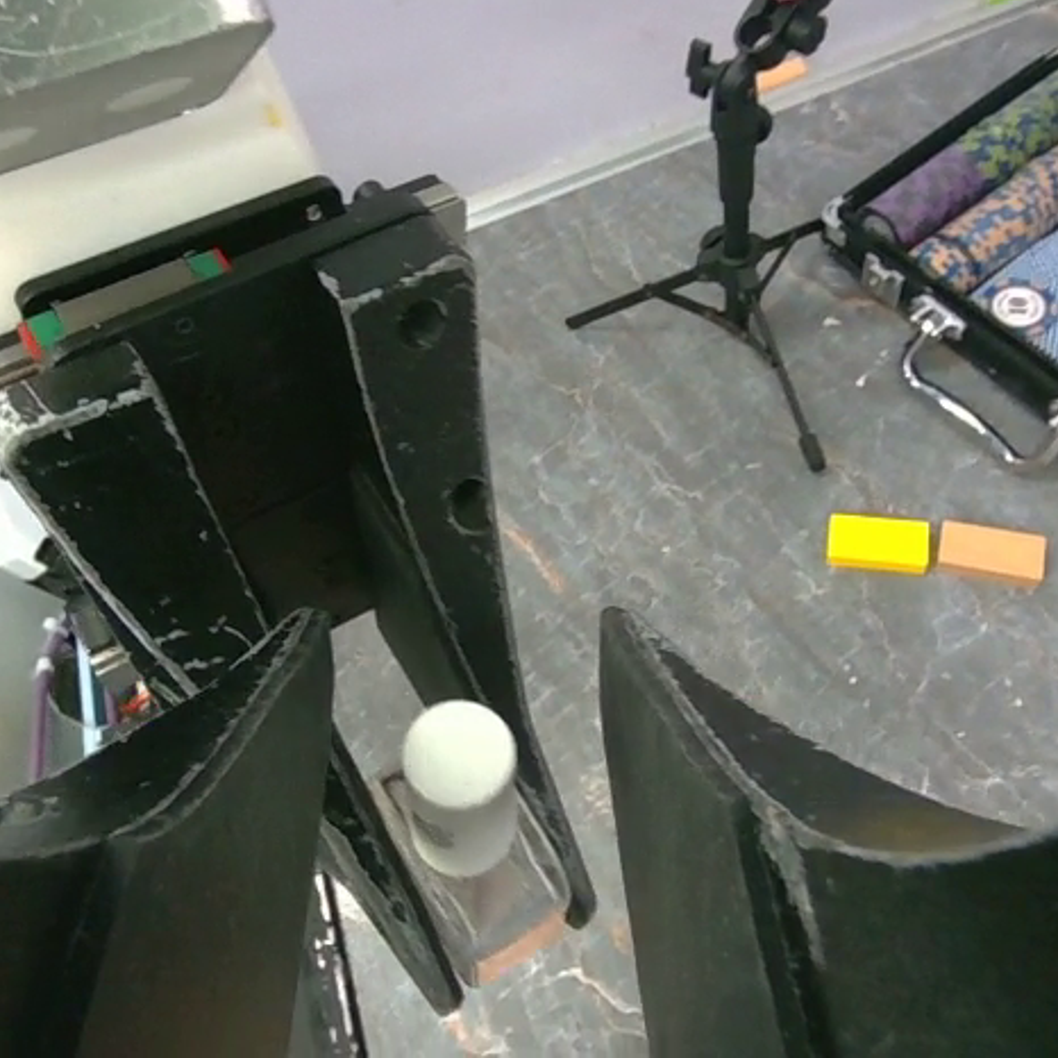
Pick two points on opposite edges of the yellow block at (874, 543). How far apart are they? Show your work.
Physical span ≈ 5.0 cm
Endpoints: (830, 540), (929, 548)
Span in the image = √((929 - 830)² + (548 - 540)²) = 99 px
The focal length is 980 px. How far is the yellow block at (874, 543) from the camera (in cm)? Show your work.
Depth = focal length × physical span / span in the image = 980 × 5.0 / 99 = 49.5 cm
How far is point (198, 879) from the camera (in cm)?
7.5
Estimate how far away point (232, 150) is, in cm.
13.8
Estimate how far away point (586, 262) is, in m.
0.668
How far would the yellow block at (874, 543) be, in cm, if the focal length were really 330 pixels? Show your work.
Depth = focal length × physical span / span in the image = 330 × 5.0 / 99 = 16.7 cm
